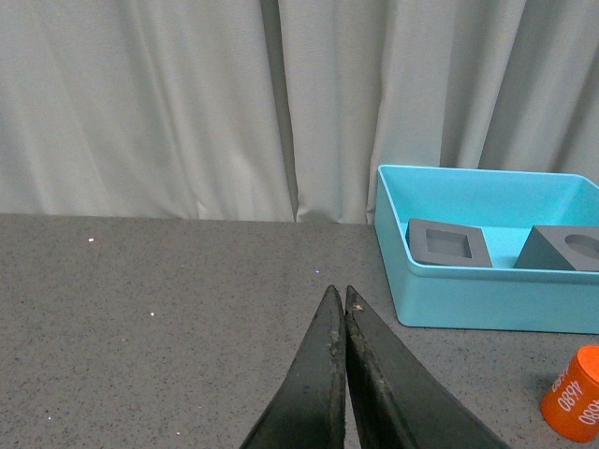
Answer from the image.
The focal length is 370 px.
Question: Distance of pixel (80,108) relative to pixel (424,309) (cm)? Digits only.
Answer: 52.7

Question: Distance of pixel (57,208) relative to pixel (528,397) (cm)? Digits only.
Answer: 71.2

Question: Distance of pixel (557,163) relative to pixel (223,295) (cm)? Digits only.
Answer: 58.4

